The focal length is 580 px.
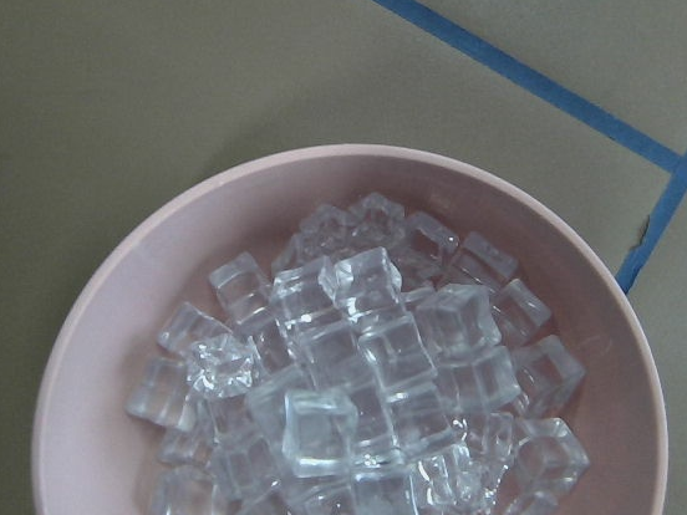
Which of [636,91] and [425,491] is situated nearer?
[425,491]

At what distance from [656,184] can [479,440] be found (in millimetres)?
157

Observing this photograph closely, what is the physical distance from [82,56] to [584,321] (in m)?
0.248

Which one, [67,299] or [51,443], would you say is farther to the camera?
[67,299]

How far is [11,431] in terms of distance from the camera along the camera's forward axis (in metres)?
0.277

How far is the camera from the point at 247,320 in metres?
0.233

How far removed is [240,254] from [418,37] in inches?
5.29

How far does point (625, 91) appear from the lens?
0.277 metres

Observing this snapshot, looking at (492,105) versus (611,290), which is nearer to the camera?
(611,290)

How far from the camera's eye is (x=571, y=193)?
0.279 m

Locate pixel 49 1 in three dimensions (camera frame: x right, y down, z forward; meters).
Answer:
(-0.138, -0.120, 0.268)

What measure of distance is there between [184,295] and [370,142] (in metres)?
0.112

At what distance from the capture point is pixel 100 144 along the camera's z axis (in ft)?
0.892

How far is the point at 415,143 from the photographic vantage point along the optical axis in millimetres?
276

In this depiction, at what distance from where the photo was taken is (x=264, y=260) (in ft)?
0.804

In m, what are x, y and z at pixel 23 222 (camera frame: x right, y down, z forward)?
(-0.151, -0.017, 0.273)

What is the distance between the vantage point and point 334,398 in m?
0.221

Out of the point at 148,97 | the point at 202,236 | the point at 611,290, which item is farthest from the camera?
the point at 148,97

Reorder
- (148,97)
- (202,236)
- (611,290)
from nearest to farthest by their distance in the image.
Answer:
1. (611,290)
2. (202,236)
3. (148,97)

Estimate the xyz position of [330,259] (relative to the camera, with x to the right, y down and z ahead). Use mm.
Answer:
(-5, 1, 231)

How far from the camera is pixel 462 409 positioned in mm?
223

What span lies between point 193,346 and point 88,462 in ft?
0.174

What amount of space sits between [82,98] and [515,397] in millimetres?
234
